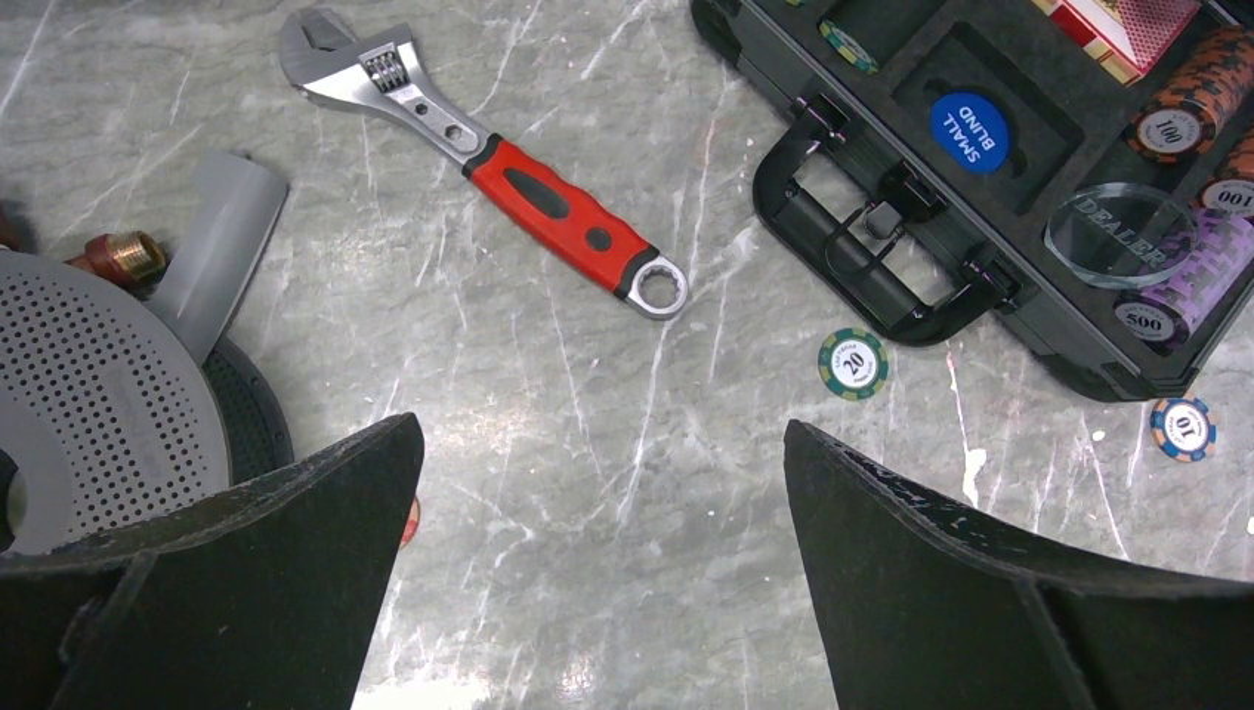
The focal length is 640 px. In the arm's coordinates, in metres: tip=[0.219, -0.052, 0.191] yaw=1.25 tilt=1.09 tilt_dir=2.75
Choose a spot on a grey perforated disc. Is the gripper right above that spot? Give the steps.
Grey perforated disc: pixel (111, 420)
Going straight down, the gripper lands at: (564, 462)
Error right in the image ≈ -0.178 m
Error up in the image ≈ 0.010 m
Image right, in the arm's axes = (cos(yaw), sin(yaw)) = (cos(1.25), sin(1.25)) = (0.315, 0.949)
Image up, in the arm's axes = (-sin(yaw), cos(yaw)) = (-0.949, 0.315)
Move = error right × image right + error up × image up = -0.178 × (0.315, 0.949) + 0.010 × (-0.949, 0.315) = (-0.066, -0.166) m
Target = tip + move = (0.219, -0.052) + (-0.066, -0.166) = (0.153, -0.218) m
Distance to move = √((-0.066)² + (-0.166)²) = 0.179 m
Lined up (within 0.02 m)? 0.179 ≥ 0.02, so no
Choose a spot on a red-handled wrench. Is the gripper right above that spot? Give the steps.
Red-handled wrench: pixel (354, 74)
Going straight down, the gripper lands at: (564, 462)
Error right in the image ≈ -0.116 m
Error up in the image ≈ 0.197 m
Image right, in the arm's axes = (cos(yaw), sin(yaw)) = (cos(1.25), sin(1.25)) = (0.315, 0.949)
Image up, in the arm's axes = (-sin(yaw), cos(yaw)) = (-0.949, 0.315)
Move = error right × image right + error up × image up = -0.116 × (0.315, 0.949) + 0.197 × (-0.949, 0.315) = (-0.223, -0.048) m
Target = tip + move = (0.219, -0.052) + (-0.223, -0.048) = (-0.004, -0.100) m
Distance to move = √((-0.223)² + (-0.048)²) = 0.228 m
Lined up (within 0.02 m)? 0.228 ≥ 0.02, so no
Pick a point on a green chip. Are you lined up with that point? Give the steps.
Green chip: pixel (851, 354)
Going straight down, the gripper lands at: (564, 462)
Error right in the image ≈ 0.156 m
Error up in the image ≈ 0.060 m
Image right, in the arm's axes = (cos(yaw), sin(yaw)) = (cos(1.25), sin(1.25)) = (0.315, 0.949)
Image up, in the arm's axes = (-sin(yaw), cos(yaw)) = (-0.949, 0.315)
Move = error right × image right + error up × image up = 0.156 × (0.315, 0.949) + 0.060 × (-0.949, 0.315) = (-0.008, 0.167) m
Target = tip + move = (0.219, -0.052) + (-0.008, 0.167) = (0.211, 0.115) m
Distance to move = √((-0.008)² + 0.167²) = 0.167 m
Lined up (within 0.02 m)? 0.167 ≥ 0.02, so no
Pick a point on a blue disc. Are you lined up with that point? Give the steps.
Blue disc: pixel (969, 122)
Going straight down, the gripper lands at: (564, 462)
Error right in the image ≈ 0.212 m
Error up in the image ≈ 0.183 m
Image right, in the arm's axes = (cos(yaw), sin(yaw)) = (cos(1.25), sin(1.25)) = (0.315, 0.949)
Image up, in the arm's axes = (-sin(yaw), cos(yaw)) = (-0.949, 0.315)
Move = error right × image right + error up × image up = 0.212 × (0.315, 0.949) + 0.183 × (-0.949, 0.315) = (-0.107, 0.259) m
Target = tip + move = (0.219, -0.052) + (-0.107, 0.259) = (0.112, 0.207) m
Distance to move = √((-0.107)² + 0.259²) = 0.280 m
Lined up (within 0.02 m)? 0.280 ≥ 0.02, so no
